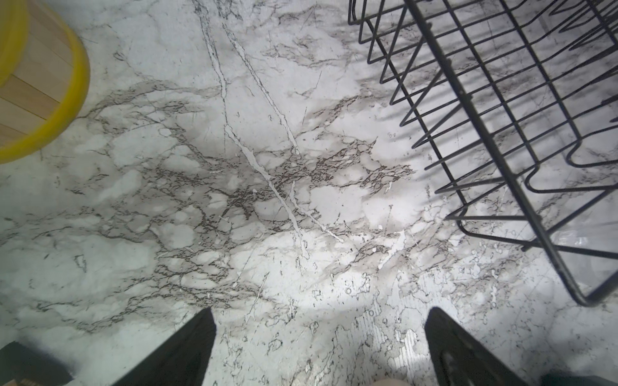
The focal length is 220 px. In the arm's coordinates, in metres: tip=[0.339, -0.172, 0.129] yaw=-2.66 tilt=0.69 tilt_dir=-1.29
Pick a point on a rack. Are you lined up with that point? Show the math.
Rack: pixel (503, 73)
Where the gripper would land if lowered vertically: (296, 278)
Gap right in the image ≈ 0.266 m
Gap up in the image ≈ 0.235 m
Image right, in the arm's axes = (cos(yaw), sin(yaw)) = (cos(-2.66), sin(-2.66)) = (-0.886, -0.463)
Image up, in the arm's axes = (-sin(yaw), cos(yaw)) = (0.463, -0.886)
Move = gap right × image right + gap up × image up = 0.266 × (-0.886, -0.463) + 0.235 × (0.463, -0.886) = (-0.127, -0.331) m
Target = tip + move = (0.339, -0.172) + (-0.127, -0.331) = (0.212, -0.503) m
Length of the move = √((-0.127)² + (-0.331)²) = 0.355 m
Lined up (within 0.02 m)? 0.355 ≥ 0.02, so no
